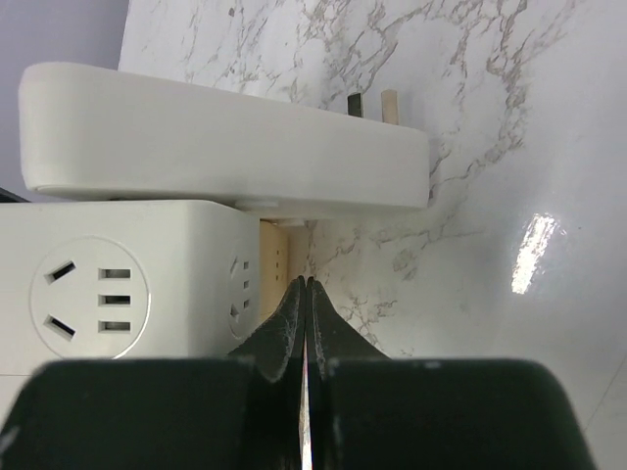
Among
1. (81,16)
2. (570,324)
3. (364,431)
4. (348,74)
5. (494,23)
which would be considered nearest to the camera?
(364,431)

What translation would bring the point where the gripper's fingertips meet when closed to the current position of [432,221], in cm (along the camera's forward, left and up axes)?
(0.8, -5.2, 2.7)

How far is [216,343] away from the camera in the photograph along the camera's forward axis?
3.88 inches

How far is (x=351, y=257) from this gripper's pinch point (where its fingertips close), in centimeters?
4.6

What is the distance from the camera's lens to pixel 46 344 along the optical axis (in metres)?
0.093

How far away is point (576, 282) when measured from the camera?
11.9cm

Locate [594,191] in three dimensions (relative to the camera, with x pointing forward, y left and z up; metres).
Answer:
(0.117, -0.087, 0.014)

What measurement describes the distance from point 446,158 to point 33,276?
5.64 inches

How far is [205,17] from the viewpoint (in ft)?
1.060

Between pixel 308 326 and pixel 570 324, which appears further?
pixel 570 324

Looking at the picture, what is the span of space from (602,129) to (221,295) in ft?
0.408

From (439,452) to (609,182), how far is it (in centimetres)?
12.2

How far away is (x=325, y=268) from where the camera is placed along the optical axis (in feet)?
0.658

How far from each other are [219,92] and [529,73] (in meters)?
0.107

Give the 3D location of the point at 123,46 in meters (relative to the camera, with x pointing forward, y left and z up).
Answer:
(0.489, 0.242, 0.245)

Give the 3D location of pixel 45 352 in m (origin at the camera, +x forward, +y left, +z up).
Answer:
(0.093, 0.065, -0.028)

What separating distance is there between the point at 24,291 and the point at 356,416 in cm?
9.7

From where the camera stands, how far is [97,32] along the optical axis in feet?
1.692

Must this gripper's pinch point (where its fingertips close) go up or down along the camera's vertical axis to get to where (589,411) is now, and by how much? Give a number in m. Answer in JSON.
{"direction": "down", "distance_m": 0.033}

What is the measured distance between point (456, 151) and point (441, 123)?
14 mm

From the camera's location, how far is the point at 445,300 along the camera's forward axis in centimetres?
15.1

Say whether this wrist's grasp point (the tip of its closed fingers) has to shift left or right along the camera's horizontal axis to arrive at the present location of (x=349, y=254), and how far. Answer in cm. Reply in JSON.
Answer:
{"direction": "right", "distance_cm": 2.0}

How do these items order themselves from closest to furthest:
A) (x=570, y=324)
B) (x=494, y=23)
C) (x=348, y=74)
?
1. (x=570, y=324)
2. (x=494, y=23)
3. (x=348, y=74)

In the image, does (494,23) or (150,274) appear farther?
(494,23)

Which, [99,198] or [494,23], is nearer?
[99,198]

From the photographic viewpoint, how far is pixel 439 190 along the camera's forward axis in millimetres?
156

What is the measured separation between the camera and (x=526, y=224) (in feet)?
0.430
